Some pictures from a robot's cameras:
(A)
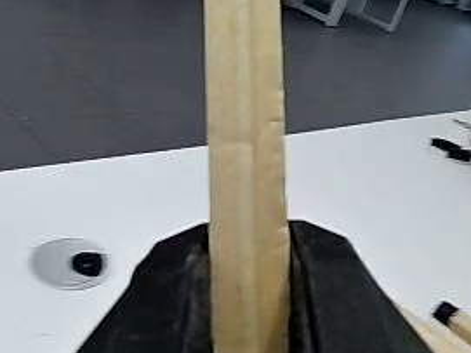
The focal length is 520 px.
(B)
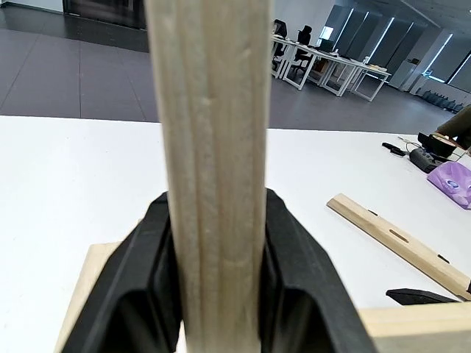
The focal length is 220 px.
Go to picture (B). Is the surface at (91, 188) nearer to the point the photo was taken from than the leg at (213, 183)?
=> No
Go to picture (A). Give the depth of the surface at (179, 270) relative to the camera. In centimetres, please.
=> About 7.2cm
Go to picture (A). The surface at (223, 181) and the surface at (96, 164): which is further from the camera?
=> The surface at (96, 164)
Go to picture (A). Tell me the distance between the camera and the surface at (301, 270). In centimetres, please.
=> About 7.1cm
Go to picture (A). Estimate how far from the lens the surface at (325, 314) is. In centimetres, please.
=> About 6.2cm
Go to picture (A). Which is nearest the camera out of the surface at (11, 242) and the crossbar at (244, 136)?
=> The crossbar at (244, 136)
